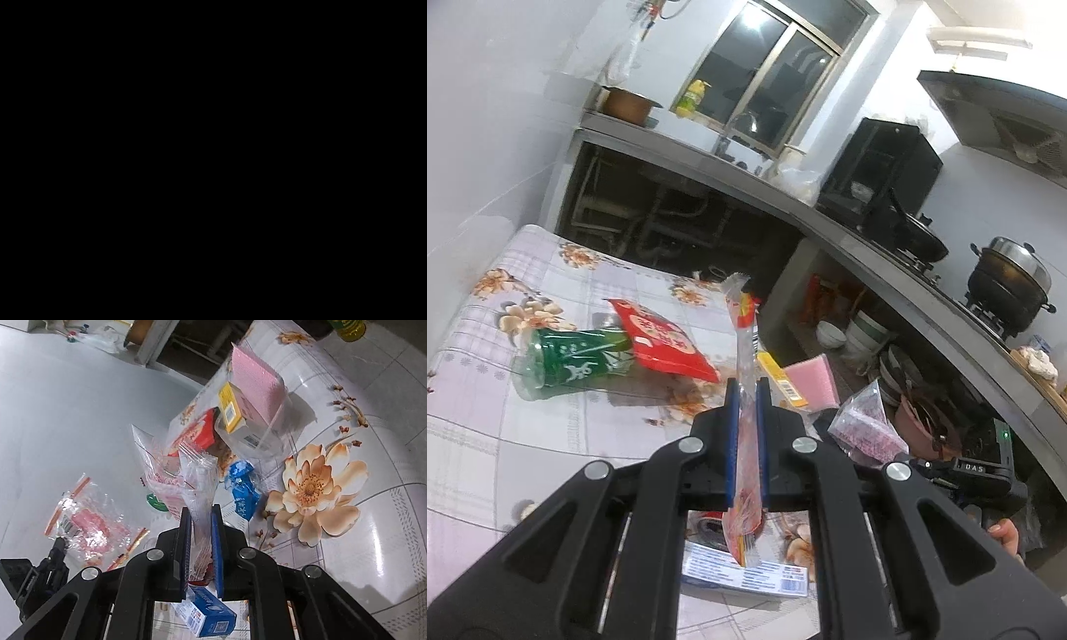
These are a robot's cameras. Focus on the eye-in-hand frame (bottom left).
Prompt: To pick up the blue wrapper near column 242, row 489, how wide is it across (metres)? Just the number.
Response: 0.032

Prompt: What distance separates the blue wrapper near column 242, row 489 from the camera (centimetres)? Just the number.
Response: 26.7

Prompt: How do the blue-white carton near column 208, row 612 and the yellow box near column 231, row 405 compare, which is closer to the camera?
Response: blue-white carton

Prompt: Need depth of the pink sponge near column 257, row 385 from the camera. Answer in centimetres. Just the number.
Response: 22.9

